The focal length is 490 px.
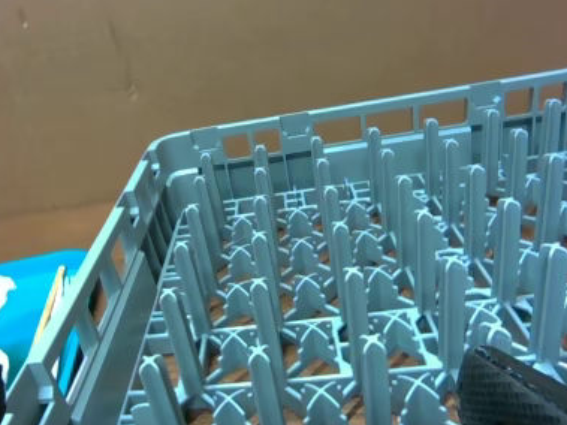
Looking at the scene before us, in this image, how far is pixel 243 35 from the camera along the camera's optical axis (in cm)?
55.2

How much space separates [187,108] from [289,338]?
0.35 metres

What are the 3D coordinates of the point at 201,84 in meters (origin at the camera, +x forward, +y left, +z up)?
(0.574, 0.100, 0.155)

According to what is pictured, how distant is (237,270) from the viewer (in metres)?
0.42

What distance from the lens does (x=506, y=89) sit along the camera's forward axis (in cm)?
49.0

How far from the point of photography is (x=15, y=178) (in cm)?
61.0

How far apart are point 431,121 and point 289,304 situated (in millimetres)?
228

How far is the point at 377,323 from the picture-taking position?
1.085 feet

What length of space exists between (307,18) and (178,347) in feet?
1.34

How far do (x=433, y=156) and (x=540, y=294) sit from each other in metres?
0.23

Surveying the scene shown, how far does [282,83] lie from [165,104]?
0.14m

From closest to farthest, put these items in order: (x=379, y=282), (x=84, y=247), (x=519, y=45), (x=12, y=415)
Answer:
(x=12, y=415) < (x=379, y=282) < (x=84, y=247) < (x=519, y=45)

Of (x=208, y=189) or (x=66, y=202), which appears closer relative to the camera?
(x=208, y=189)

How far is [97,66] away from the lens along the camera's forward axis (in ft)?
1.81

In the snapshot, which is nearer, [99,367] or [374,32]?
[99,367]

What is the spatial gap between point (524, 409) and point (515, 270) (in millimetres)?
287

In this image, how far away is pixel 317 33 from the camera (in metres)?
0.56

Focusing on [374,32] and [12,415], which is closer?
[12,415]

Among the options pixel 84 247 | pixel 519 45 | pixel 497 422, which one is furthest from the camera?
pixel 519 45

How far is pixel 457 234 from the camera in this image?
1.385 ft

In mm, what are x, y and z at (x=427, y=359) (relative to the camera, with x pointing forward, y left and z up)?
(308, -86, -89)

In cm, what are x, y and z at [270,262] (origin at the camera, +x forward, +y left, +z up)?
(38.7, 1.2, -3.9)

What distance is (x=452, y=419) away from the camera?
10.89 inches
